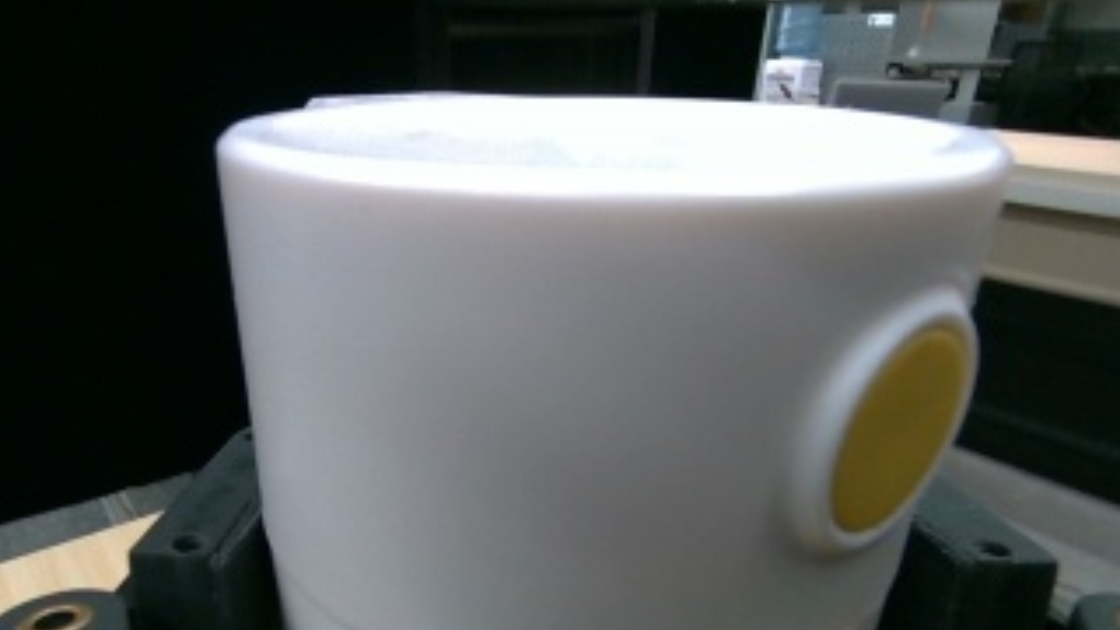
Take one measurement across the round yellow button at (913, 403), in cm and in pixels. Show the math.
Actual size ≈ 1.7 cm
Edge pixels: (840, 525), (958, 330)
Size in pixels = sqrt((958 - 840)^2 + (525 - 330)^2) = 228 px
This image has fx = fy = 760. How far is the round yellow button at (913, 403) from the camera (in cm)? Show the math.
Distance = focal length * actual size / size in pixels = 760 * 1.7 / 228 = 5.7 cm
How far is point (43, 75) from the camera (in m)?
0.747
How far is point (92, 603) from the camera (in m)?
0.075
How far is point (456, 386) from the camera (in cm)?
5.3
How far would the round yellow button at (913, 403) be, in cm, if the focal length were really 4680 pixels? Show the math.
Distance = focal length * actual size / size in pixels = 4680 * 1.7 / 228 = 34.9 cm
